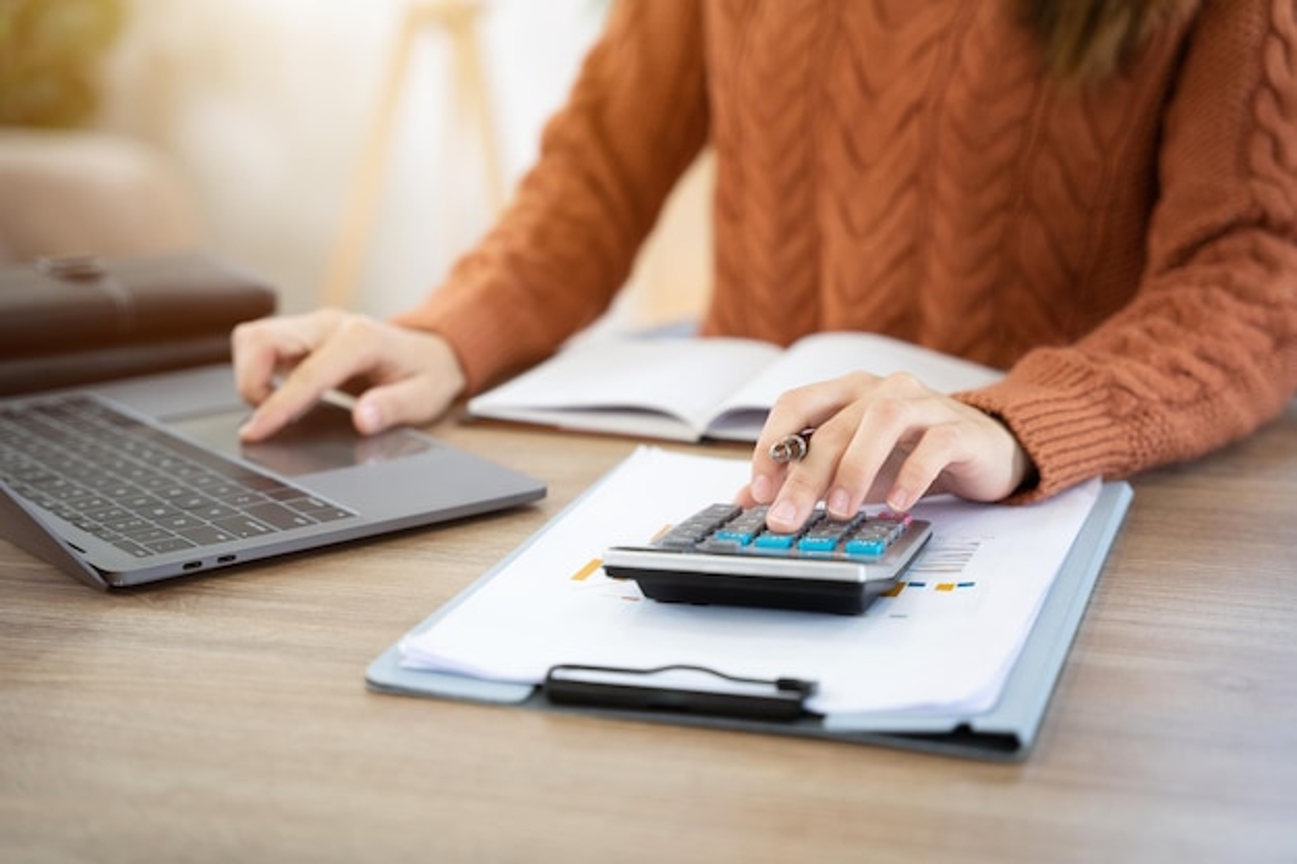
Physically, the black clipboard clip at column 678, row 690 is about 87 millimeters in length.
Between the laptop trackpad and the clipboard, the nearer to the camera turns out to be the clipboard.
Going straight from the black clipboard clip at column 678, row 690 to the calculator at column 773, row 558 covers 77 millimeters.
